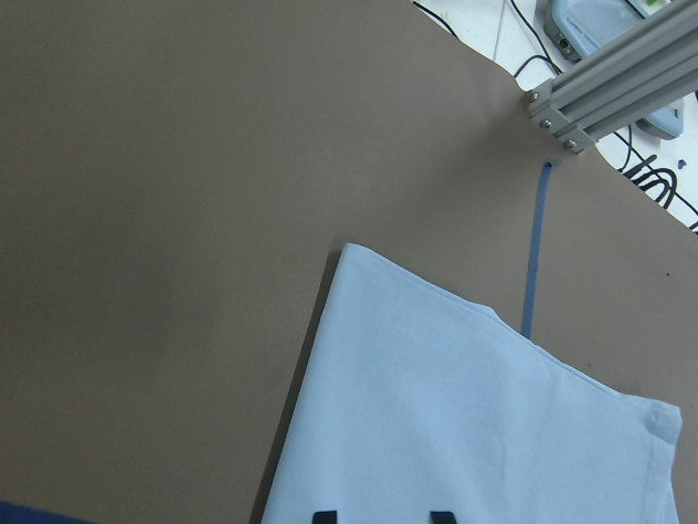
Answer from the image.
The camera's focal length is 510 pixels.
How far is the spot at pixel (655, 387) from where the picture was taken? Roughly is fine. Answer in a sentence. The spot at pixel (655, 387) has a depth from the camera of 441 millimeters.
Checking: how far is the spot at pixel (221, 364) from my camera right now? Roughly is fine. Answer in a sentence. The image puts the spot at pixel (221, 364) at a depth of 250 millimeters.
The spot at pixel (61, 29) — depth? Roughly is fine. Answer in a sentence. Along the camera's viewing axis, the spot at pixel (61, 29) is 255 millimeters out.
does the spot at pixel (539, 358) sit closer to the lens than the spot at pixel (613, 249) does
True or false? True
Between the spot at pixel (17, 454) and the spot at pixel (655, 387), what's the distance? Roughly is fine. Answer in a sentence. The actual distance between the spot at pixel (17, 454) and the spot at pixel (655, 387) is close to 463 millimeters.
